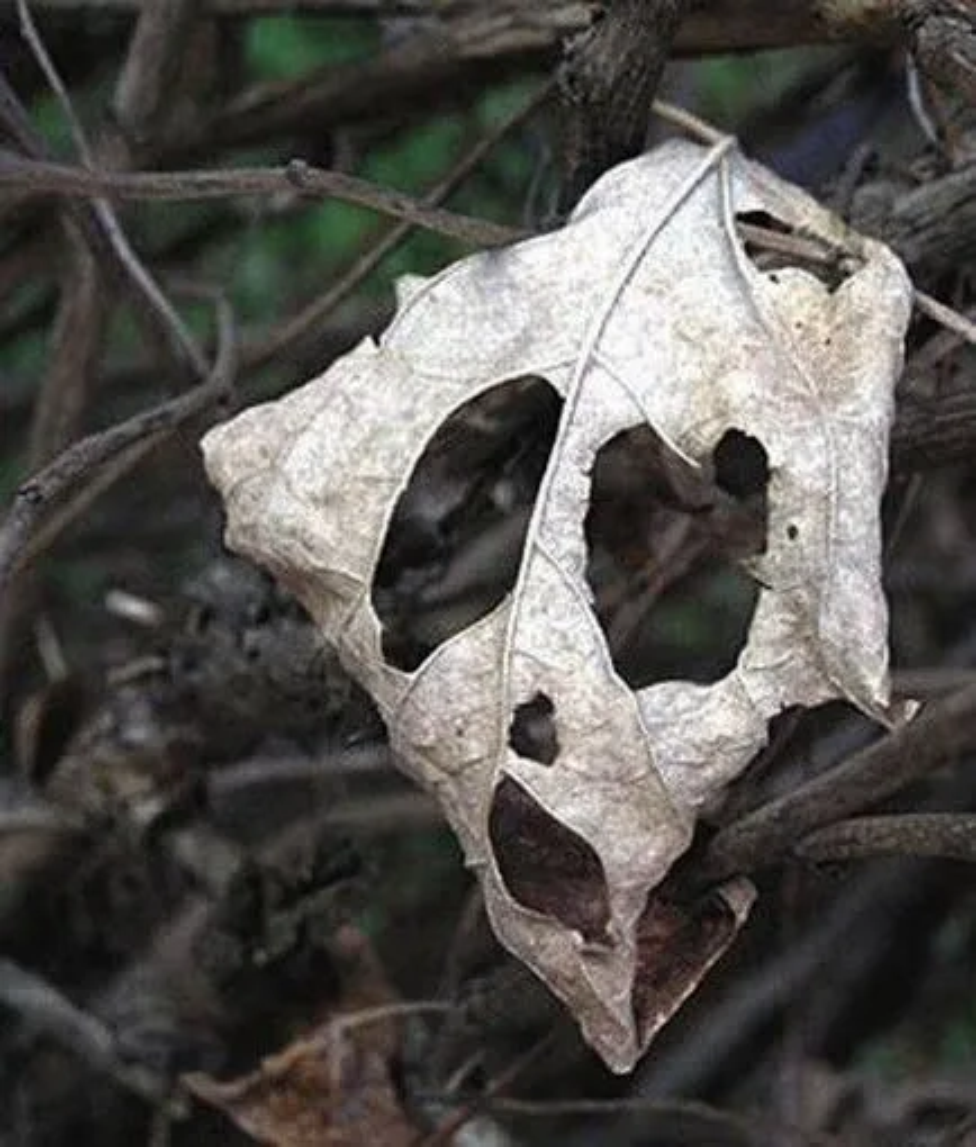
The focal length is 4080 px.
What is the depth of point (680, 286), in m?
0.461
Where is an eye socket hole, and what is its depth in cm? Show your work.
Location: (464, 518)
Edge pixels: (394, 664), (531, 376)
Apparent span = √((531 − 394)² + (664 − 376)²) = 319 px
True span ≈ 4.1 cm
Distance = focal length × true span ÷ apparent span = 4080 × 4.1 ÷ 319 = 52.4 cm
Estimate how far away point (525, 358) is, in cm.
46.0
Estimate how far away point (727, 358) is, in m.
0.455
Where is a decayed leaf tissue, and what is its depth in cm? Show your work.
Location: (543, 646)
Edge pixels: (536, 970), (671, 147)
Apparent span = √((671 − 536)² + (970 − 147)²) = 834 px
True span ≈ 9.3 cm
Distance = focal length × true span ÷ apparent span = 4080 × 9.3 ÷ 834 = 45.5 cm
